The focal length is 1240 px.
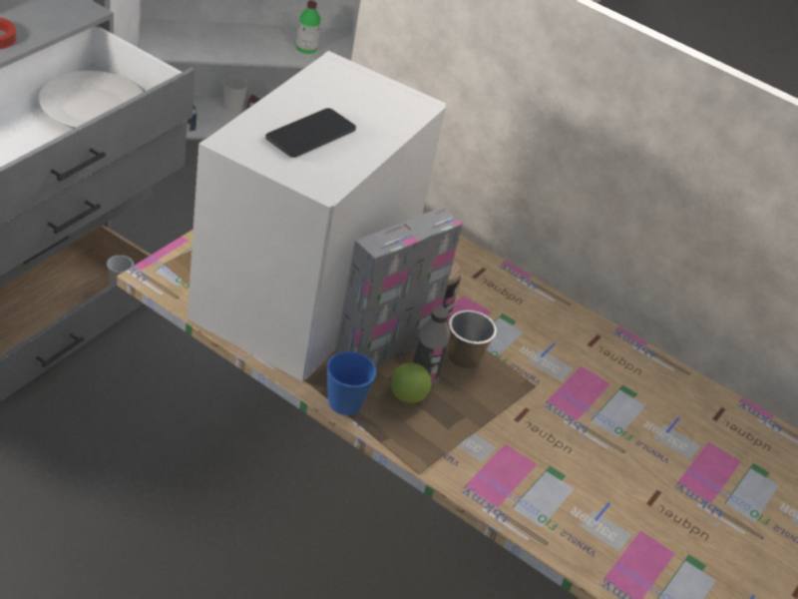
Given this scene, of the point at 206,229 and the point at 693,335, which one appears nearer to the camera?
the point at 206,229

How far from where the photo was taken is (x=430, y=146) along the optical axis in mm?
2276

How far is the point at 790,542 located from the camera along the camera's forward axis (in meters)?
2.15

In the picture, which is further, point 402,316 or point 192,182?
point 192,182

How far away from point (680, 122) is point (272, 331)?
85.1 cm

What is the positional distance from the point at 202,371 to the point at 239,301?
970 millimetres

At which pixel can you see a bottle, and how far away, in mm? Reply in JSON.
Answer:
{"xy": [433, 343], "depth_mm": 2207}

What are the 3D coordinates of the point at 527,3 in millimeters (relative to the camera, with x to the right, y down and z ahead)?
(247, -570, 2380)

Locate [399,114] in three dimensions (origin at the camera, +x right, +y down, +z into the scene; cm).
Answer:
(0.1, -33.1, 221.0)

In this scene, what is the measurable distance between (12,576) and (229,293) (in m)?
0.88

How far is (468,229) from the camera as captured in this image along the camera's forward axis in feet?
9.02

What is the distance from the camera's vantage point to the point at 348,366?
2205 millimetres

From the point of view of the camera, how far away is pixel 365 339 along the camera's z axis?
221.3cm

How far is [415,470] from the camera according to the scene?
2.12 m

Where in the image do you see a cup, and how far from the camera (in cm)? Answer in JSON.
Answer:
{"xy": [349, 381], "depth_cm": 222.3}

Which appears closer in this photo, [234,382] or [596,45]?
[596,45]

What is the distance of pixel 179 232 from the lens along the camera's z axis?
352.7cm

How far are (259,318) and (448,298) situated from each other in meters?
0.39

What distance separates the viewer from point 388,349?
228.7cm
